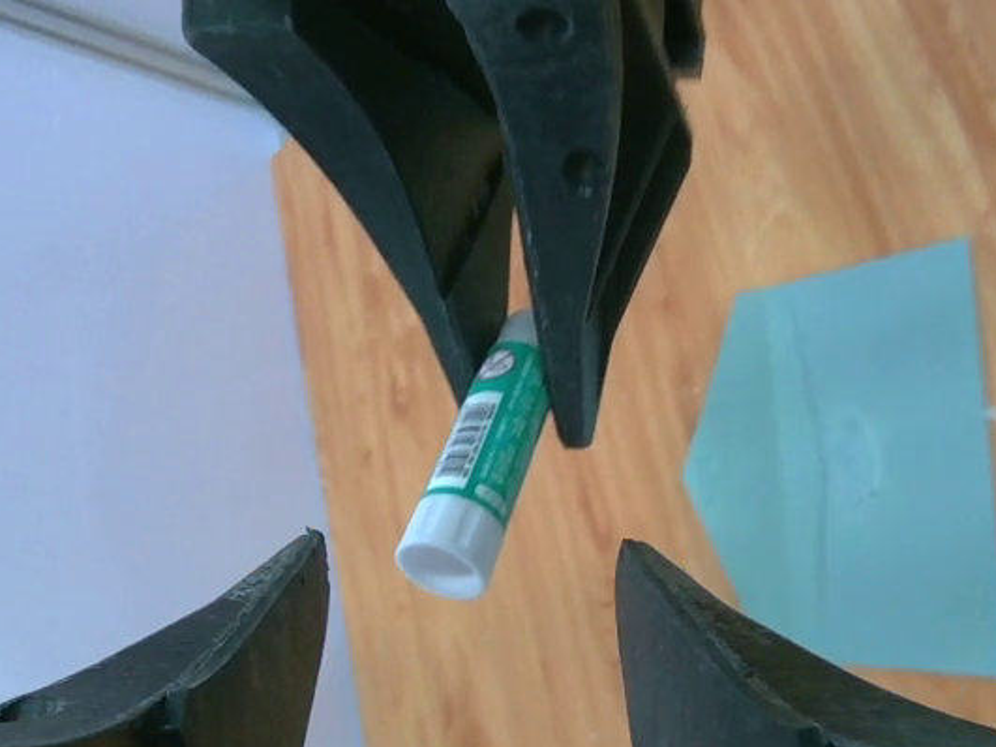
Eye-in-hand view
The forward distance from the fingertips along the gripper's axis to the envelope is 203 mm.
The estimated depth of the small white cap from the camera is 157 mm.
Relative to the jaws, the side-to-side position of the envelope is 200 mm right.
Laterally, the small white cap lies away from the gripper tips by 4 mm left.
